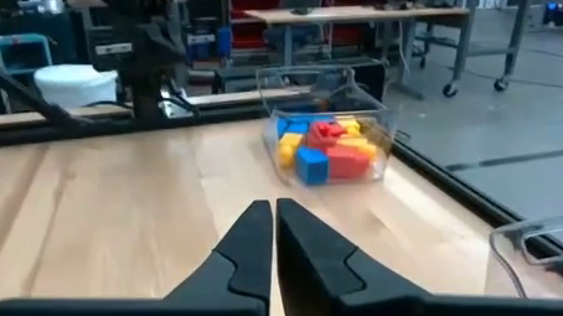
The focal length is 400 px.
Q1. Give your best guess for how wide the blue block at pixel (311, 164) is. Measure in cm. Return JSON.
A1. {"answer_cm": 4.5}

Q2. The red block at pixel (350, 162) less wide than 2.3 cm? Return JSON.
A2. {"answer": false}

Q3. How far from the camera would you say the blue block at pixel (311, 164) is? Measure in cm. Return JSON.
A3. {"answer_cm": 53.5}

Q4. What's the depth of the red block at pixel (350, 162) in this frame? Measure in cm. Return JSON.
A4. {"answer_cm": 54.8}

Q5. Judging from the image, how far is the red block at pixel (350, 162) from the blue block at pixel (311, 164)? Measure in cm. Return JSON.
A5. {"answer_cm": 5.6}

